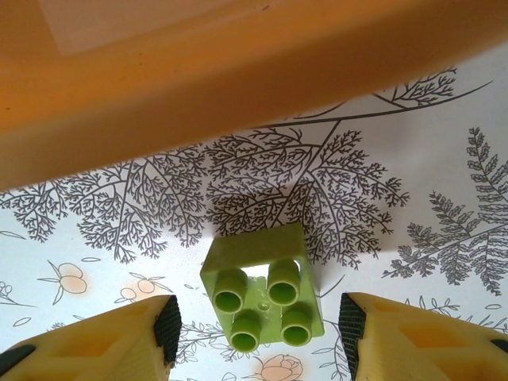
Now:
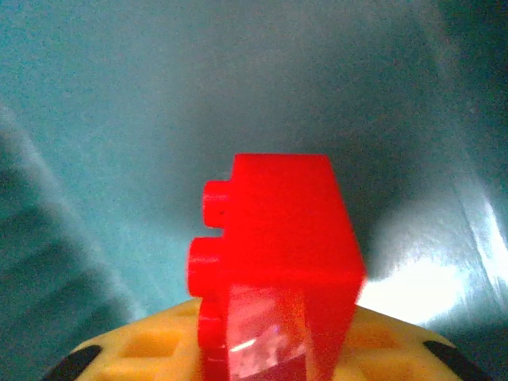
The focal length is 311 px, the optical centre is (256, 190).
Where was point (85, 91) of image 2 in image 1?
out of view
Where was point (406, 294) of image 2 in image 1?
out of view
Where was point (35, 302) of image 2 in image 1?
out of view
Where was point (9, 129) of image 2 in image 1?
out of view
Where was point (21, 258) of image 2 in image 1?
out of view
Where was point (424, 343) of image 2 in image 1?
on the gripper
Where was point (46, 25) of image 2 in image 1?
out of view
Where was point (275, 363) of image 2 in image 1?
out of view
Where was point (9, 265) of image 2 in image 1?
out of view
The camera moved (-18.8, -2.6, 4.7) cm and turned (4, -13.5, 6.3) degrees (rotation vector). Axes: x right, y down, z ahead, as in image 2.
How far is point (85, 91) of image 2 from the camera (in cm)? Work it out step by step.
In image 1: out of view, so can't triangulate
Estimated depth: about 10.0 cm
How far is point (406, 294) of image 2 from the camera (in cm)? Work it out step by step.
In image 1: out of view, so can't triangulate
Estimated depth: about 9.5 cm
